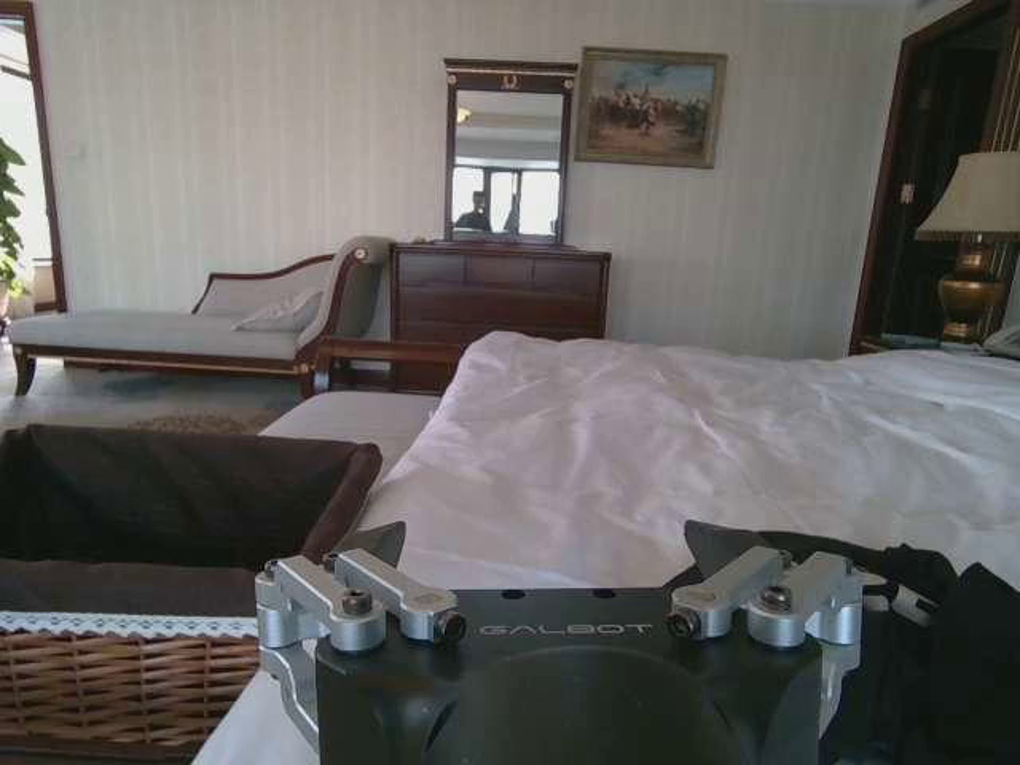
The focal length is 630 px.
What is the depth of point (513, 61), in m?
3.334
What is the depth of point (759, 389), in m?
1.329
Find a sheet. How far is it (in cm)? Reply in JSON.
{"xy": [561, 466], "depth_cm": 79.3}
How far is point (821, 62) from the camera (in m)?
3.355
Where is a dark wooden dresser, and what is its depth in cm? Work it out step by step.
Pixel: (455, 290)
Edge pixels: (391, 293), (606, 293)
Apparent span = 606 − 391 = 215 px
Physical span ≈ 109.9 cm
Depth = focal length × physical span ÷ apparent span = 630 × 109.9 ÷ 215 = 322.0 cm
